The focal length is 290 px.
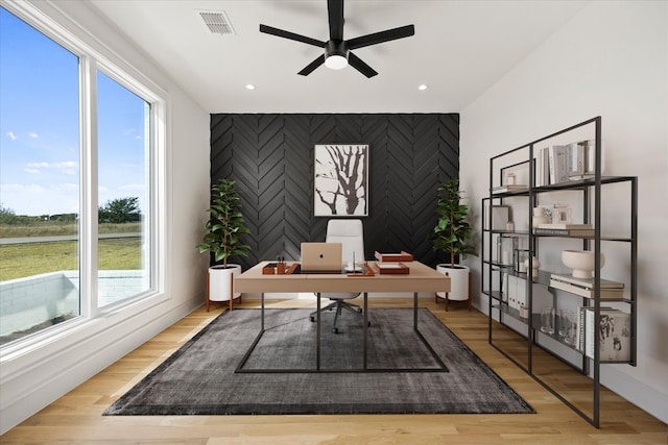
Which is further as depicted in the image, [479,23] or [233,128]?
[233,128]

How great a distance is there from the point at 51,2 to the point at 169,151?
1497 mm

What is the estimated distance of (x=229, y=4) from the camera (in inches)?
82.6

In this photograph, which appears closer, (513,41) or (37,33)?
(37,33)

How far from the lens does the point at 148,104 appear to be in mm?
3096

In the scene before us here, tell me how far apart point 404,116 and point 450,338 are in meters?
3.06

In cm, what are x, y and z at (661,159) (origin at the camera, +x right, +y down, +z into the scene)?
(187, -36, 165)

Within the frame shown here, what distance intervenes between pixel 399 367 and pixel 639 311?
157cm

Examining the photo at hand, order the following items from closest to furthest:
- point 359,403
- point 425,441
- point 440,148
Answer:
point 425,441 → point 359,403 → point 440,148

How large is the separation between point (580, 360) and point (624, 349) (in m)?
0.66

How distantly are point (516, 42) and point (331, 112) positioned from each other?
2.33 meters

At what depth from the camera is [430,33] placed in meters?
2.40

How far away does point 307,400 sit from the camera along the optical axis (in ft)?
6.02

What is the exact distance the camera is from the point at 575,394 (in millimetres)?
1888

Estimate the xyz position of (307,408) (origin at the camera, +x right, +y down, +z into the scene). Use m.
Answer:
(-0.16, 1.14, 1.76)

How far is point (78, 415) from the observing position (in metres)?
1.71

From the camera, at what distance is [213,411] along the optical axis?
1.74m

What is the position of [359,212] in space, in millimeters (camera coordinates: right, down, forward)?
(373, -152, 4203)

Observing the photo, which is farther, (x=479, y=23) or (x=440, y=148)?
(x=440, y=148)

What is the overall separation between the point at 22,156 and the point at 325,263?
207 cm

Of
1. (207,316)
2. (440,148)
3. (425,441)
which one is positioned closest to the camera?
(425,441)

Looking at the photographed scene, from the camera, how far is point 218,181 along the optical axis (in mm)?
4262

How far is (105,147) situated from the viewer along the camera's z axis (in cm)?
249
